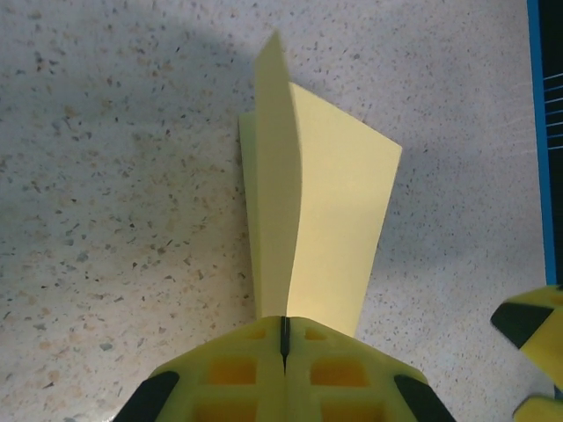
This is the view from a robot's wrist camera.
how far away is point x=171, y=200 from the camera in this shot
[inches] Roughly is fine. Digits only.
6

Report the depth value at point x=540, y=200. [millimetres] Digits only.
485

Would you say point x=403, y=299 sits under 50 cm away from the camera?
Yes

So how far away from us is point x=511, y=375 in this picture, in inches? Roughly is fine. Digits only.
15

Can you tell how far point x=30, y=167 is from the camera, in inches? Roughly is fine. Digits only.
5

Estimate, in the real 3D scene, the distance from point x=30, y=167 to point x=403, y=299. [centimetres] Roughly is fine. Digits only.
24

